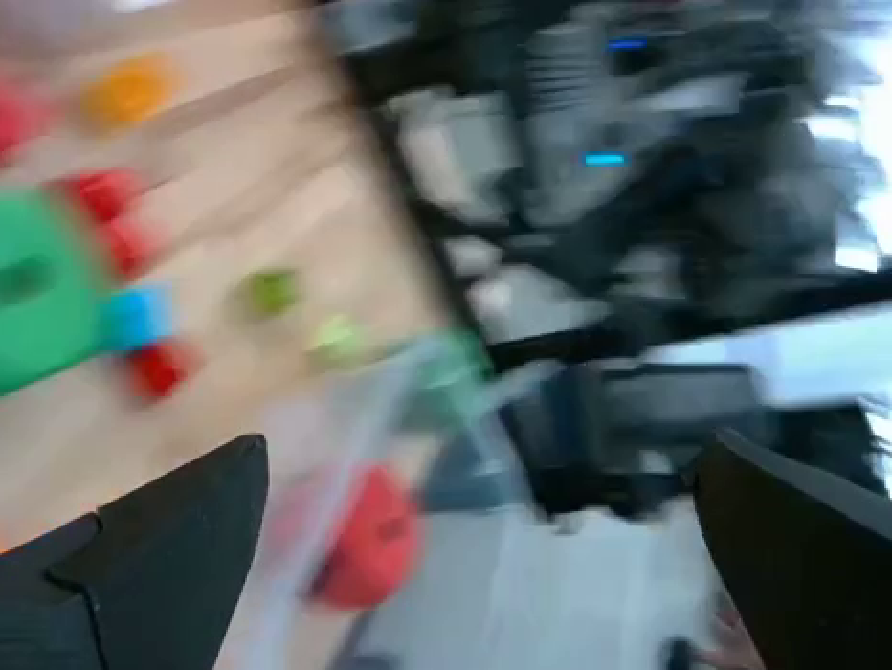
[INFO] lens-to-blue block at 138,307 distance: 13.9 inches
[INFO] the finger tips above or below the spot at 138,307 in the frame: Below
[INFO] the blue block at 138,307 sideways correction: Left 6.8 inches
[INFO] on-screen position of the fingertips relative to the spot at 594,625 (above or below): Above
